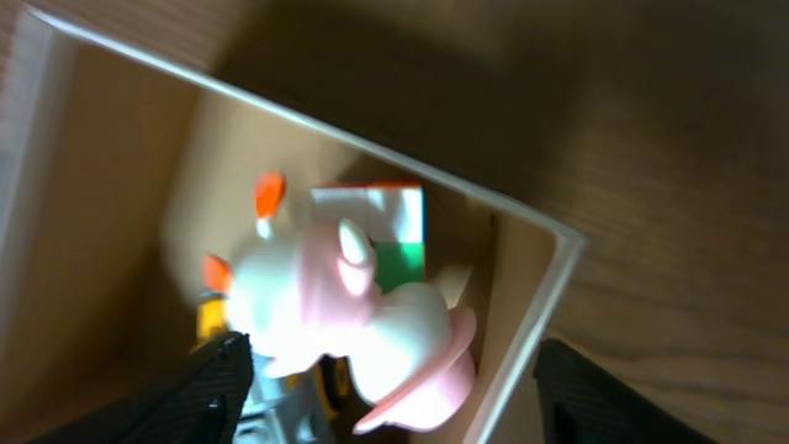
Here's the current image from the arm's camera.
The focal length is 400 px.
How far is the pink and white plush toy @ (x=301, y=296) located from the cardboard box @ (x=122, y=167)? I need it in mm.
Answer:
Looks like 108 millimeters.
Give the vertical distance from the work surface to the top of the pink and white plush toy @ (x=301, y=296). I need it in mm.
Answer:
Its top is 93 millimeters up.
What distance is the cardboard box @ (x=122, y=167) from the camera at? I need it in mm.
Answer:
Looks like 178 millimeters.
